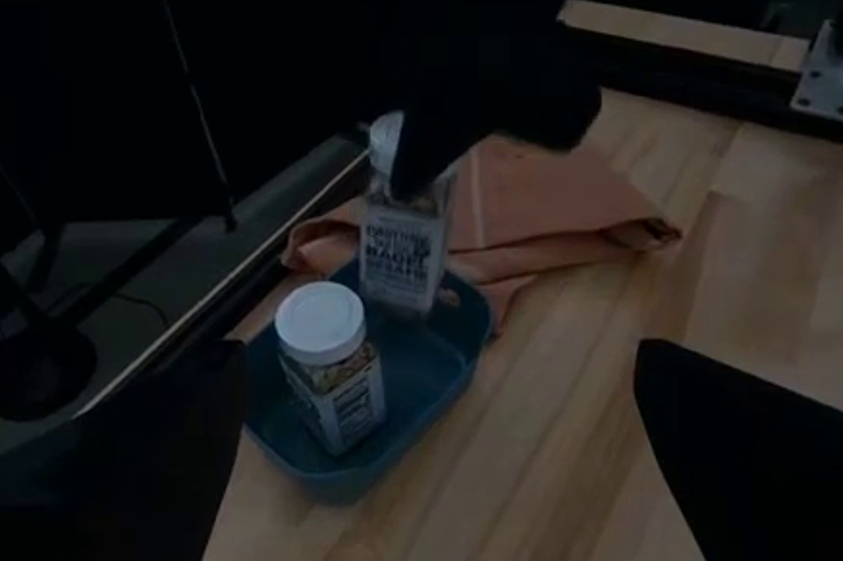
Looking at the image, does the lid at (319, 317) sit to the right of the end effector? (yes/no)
no

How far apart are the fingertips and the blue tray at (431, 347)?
31.9 centimeters

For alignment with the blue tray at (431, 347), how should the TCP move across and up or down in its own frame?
right 1.7 centimeters, down 14.3 centimeters

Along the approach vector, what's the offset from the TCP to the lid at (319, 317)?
18.9 centimeters

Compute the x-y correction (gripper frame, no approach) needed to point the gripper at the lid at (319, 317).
left 4.6 centimeters, down 7.6 centimeters

